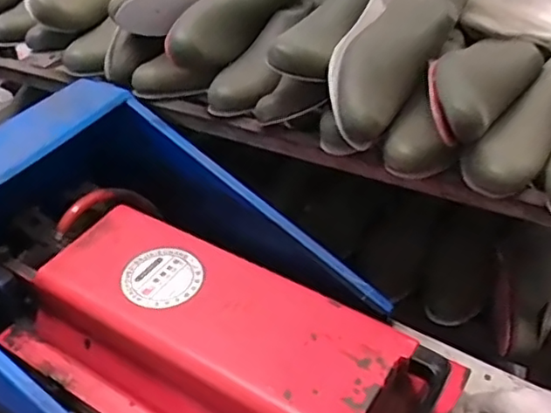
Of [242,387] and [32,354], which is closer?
[242,387]

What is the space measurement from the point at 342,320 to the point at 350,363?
0.05 m

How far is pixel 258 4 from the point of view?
88.3 centimetres

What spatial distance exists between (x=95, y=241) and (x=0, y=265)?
0.405 feet

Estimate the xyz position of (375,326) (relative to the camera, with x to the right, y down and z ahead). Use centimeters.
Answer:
(10.5, 13.1, 66.7)

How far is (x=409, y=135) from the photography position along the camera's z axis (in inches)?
29.16

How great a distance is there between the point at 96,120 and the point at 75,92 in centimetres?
5.1

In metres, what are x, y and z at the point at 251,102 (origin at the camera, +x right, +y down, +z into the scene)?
(-0.034, -0.141, 0.839)

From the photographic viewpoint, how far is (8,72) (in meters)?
1.02

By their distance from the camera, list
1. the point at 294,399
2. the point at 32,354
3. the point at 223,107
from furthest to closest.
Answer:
the point at 223,107 → the point at 32,354 → the point at 294,399

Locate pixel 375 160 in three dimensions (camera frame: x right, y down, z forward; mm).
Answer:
(127, -59, 805)

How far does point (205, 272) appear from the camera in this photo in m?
0.72

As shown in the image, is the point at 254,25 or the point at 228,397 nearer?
the point at 228,397

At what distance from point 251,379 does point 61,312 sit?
0.26 meters

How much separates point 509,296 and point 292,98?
1.730 feet

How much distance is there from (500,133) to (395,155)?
118 millimetres

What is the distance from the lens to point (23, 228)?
2.673ft

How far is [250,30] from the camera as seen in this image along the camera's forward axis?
910 millimetres

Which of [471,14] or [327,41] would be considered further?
[471,14]

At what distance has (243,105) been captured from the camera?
84.4 cm

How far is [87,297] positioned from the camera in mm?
691

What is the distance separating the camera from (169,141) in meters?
0.88

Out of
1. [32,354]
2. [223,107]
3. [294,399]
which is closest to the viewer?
[294,399]
